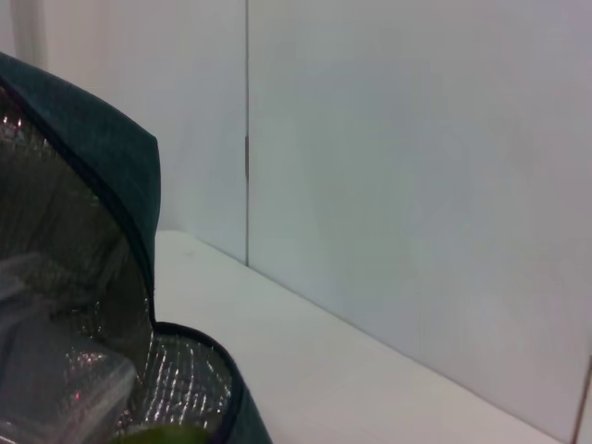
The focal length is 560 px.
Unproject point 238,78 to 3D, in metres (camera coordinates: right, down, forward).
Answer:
(-0.060, -0.137, 0.529)

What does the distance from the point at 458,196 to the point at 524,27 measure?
0.12 m

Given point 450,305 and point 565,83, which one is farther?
point 450,305

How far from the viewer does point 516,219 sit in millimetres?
361

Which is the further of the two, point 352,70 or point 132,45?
point 132,45

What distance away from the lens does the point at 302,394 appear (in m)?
0.43

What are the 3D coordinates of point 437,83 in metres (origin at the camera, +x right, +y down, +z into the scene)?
(0.091, -0.094, 0.377)

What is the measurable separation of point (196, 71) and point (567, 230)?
0.39 m

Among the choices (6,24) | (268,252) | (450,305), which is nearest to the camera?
(450,305)

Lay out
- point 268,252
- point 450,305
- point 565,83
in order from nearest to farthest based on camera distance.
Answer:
point 565,83
point 450,305
point 268,252

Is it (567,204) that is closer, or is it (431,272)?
(567,204)

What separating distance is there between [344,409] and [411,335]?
0.09m

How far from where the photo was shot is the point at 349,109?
1.446 feet

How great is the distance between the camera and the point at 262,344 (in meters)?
0.50

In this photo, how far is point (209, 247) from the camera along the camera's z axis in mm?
689

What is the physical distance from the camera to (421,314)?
439 mm

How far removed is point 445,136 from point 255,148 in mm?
212

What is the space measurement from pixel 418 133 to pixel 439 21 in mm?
75

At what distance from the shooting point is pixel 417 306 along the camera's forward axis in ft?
1.44

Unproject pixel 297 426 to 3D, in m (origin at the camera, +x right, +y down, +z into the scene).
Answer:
(-0.003, 0.141, 0.392)

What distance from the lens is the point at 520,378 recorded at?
15.27 inches

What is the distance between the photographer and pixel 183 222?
708 millimetres

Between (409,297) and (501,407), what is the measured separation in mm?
101
